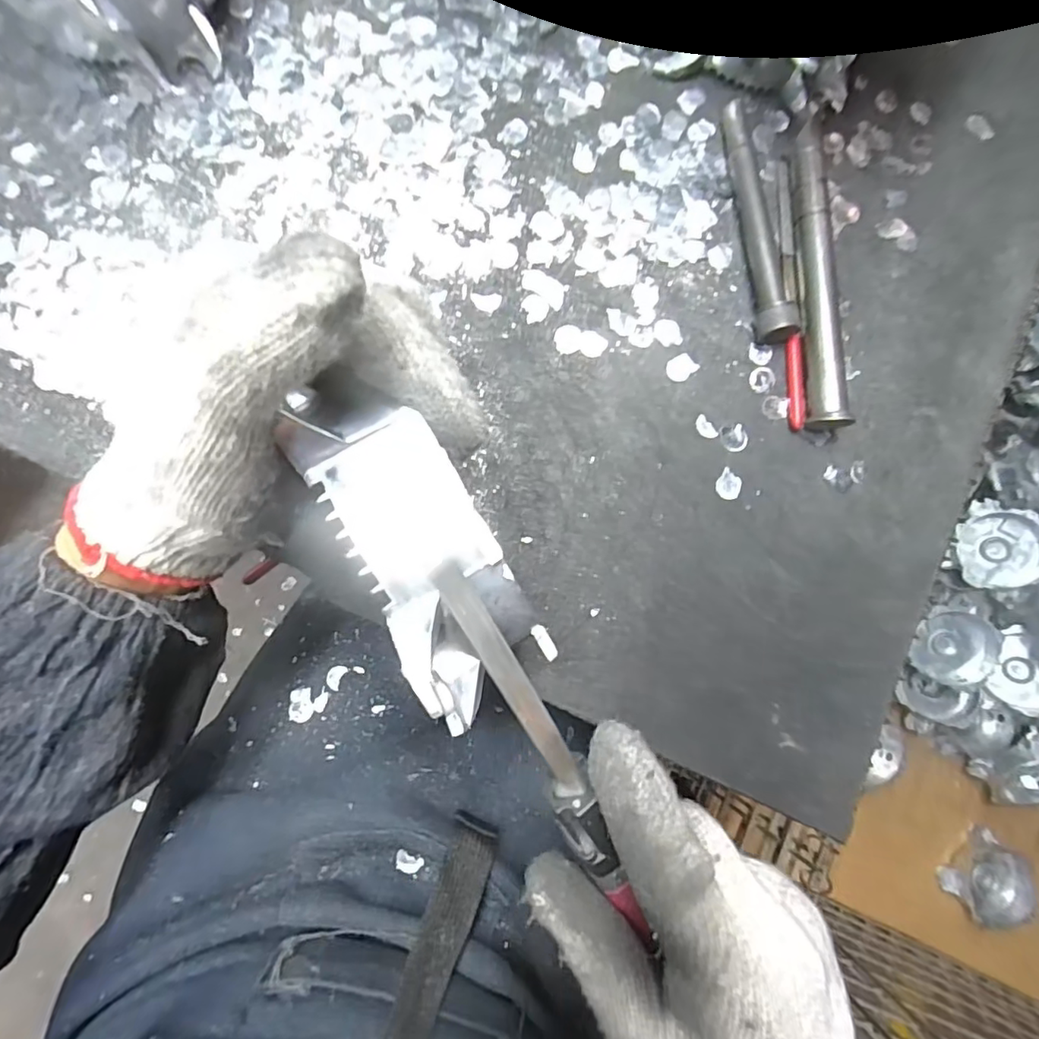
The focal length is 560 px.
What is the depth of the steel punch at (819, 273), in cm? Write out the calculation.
Edges: (811, 118), (829, 429)
True size across the line of sight ≈ 18.5 cm
Size in pixels = √((829 − 811)² + (429 − 118)²) = 312 px
Depth = focal length × true size / size in pixels = 560 × 18.5 / 312 = 33.2 cm
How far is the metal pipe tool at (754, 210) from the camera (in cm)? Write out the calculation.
Edges: (732, 100), (780, 342)
True size across the line of sight ≈ 14.7 cm
Size in pixels = √((780 − 732)² + (342 − 100)²) = 247 px
Depth = focal length × true size / size in pixels = 560 × 14.7 / 247 = 33.3 cm
